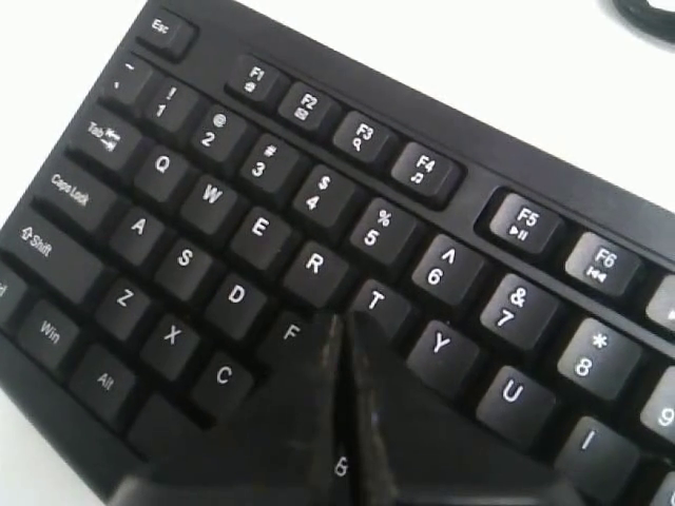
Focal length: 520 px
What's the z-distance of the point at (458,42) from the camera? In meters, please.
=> 0.166 meters
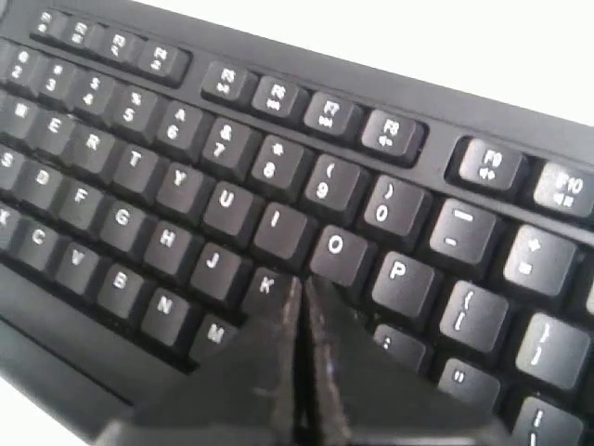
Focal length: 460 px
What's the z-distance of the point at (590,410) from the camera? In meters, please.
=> 0.108 meters
